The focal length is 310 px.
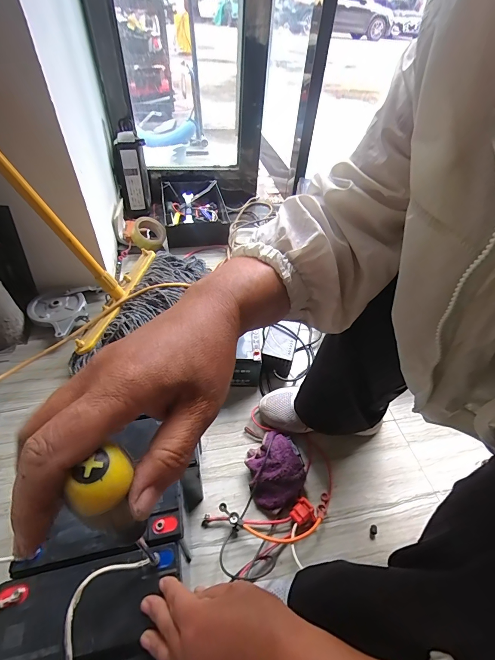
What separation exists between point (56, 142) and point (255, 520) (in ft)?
3.116

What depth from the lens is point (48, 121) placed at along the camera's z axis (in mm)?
691

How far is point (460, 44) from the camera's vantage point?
0.174 meters

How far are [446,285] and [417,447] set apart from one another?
1.684 feet

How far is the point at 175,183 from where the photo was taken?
1.189 m

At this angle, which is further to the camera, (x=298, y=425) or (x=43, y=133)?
(x=43, y=133)

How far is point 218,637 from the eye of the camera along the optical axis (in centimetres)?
23.5

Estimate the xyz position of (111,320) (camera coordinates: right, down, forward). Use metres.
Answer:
(-0.309, -0.021, 0.712)

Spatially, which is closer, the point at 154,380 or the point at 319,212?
the point at 154,380

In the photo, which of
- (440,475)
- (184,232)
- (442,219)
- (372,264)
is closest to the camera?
(442,219)

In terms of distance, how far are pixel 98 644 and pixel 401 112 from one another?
0.519 metres

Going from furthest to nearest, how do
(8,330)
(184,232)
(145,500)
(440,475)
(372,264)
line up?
(184,232), (8,330), (440,475), (372,264), (145,500)

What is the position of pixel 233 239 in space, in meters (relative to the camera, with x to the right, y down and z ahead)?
(-0.047, -0.306, 1.053)

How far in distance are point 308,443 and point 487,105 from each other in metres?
0.553

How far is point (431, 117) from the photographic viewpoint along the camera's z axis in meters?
0.188

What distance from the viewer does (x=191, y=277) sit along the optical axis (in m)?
0.875

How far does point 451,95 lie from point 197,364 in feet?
0.702

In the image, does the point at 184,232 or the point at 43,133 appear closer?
the point at 43,133

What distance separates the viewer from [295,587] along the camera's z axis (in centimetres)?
38.3

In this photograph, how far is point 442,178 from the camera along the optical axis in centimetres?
19.8

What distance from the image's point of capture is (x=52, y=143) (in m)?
0.768

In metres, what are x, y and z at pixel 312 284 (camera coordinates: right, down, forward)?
(0.054, -0.038, 0.258)

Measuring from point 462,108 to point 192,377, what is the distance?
220 millimetres
